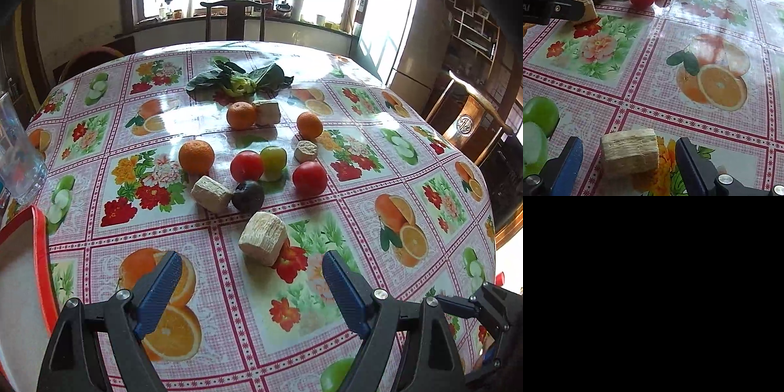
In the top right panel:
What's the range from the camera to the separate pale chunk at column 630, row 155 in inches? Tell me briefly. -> Maybe 4.3 in.
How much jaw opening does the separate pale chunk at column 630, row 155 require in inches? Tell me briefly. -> About 1.3 in, judging by the image.
